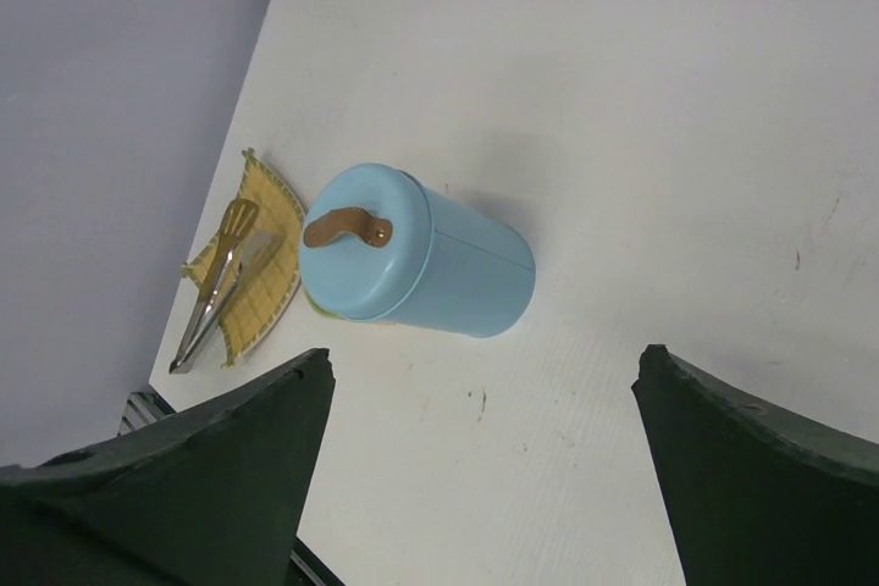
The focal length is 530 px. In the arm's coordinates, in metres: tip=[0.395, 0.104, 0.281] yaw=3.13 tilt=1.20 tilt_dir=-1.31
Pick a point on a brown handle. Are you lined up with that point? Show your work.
Brown handle: at (352, 220)
Going straight down, the gripper lands at: (705, 395)
Error right in the picture ≈ -0.159 m
Error up in the picture ≈ 0.106 m
Picture right, in the arm's axes = (cos(yaw), sin(yaw)) = (cos(3.13), sin(3.13)) = (-1.000, 0.012)
Picture up, in the arm's axes = (-sin(yaw), cos(yaw)) = (-0.012, -1.000)
Move = error right * picture right + error up * picture up = -0.159 * (-1.000, 0.012) + 0.106 * (-0.012, -1.000) = (0.158, -0.108) m
Target = tip + move = (0.395, 0.104) + (0.158, -0.108) = (0.553, -0.004) m
Distance to move = sqrt(0.158^2 + (-0.108)^2) = 0.191 m
Lined up (within 0.02 m)? 0.191 >= 0.02, so no
